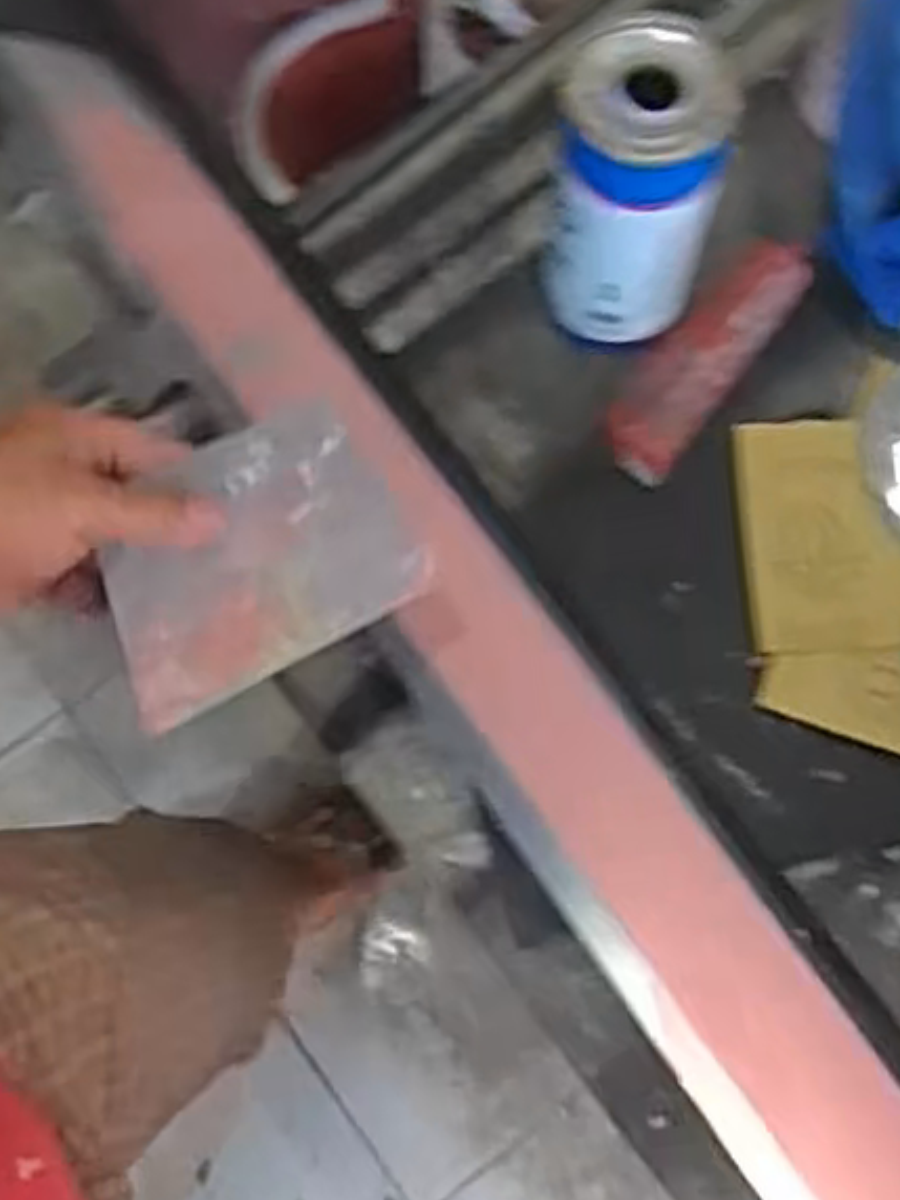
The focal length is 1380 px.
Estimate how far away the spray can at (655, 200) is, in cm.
73.5
